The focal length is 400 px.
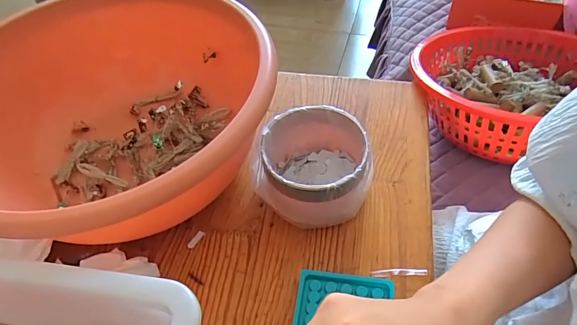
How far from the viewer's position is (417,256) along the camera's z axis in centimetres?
42.3

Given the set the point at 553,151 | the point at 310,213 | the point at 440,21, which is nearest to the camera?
the point at 553,151

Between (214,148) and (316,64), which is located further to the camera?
(316,64)

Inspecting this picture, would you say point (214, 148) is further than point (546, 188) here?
Yes

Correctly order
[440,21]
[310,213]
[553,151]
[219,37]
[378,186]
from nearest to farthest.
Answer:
[553,151]
[310,213]
[378,186]
[219,37]
[440,21]

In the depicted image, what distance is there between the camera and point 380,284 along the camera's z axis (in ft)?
1.302

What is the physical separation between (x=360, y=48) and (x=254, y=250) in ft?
4.199

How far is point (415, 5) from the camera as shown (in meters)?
0.872

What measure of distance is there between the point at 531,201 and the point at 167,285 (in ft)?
0.946

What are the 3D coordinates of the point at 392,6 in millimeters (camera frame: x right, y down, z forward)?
(251, -374, 938)

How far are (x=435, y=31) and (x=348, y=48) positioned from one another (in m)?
0.770

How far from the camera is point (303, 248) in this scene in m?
0.439

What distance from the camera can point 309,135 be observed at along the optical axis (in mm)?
480

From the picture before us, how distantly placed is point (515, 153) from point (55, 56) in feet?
1.995

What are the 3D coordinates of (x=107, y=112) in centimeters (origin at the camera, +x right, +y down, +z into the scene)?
(-24.8, -7.0, 56.4)

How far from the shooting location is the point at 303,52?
1.520 metres

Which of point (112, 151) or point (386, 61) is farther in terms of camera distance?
point (386, 61)

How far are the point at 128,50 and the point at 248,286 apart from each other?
34.1cm

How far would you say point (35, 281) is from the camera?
1.004 ft

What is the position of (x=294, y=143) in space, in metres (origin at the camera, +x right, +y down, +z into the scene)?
(0.008, -0.023, 0.485)

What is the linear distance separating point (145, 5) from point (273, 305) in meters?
0.395

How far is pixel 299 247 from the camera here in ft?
1.446

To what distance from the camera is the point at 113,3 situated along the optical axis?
50.6 centimetres
